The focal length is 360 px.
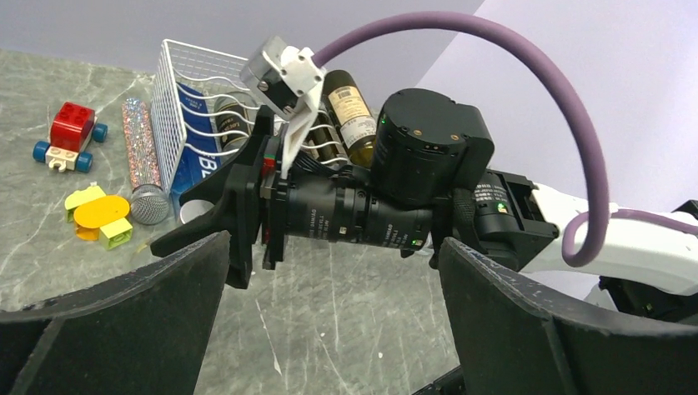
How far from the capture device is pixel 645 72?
0.672 meters

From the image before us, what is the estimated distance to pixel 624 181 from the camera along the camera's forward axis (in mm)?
702

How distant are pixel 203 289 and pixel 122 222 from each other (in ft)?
1.386

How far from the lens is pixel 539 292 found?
0.091m

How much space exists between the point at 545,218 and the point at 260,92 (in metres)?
0.223

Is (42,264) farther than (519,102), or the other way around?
(519,102)

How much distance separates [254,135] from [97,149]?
0.411 meters

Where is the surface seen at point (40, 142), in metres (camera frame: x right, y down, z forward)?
(-0.414, -0.074, 0.477)

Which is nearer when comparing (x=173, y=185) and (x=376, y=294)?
(x=173, y=185)

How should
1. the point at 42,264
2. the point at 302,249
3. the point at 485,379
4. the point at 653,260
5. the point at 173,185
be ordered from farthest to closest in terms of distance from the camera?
the point at 302,249 > the point at 173,185 > the point at 42,264 > the point at 653,260 > the point at 485,379

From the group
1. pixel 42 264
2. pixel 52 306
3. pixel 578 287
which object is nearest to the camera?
pixel 52 306

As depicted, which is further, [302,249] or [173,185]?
[302,249]

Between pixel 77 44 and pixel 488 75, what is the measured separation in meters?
0.872

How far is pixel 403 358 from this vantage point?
1.972ft

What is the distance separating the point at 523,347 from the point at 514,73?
0.917 meters

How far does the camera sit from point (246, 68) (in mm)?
204

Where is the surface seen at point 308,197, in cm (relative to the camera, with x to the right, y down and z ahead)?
(-2.7, 0.0, 24.5)

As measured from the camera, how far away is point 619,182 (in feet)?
2.323

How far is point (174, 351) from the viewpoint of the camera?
101 mm

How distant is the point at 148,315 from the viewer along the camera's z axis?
0.086 metres

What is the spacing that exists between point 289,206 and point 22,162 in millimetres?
462

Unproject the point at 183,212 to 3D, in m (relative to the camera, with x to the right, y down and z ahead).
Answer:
(-0.144, 0.013, 0.313)

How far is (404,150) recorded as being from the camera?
0.210 metres
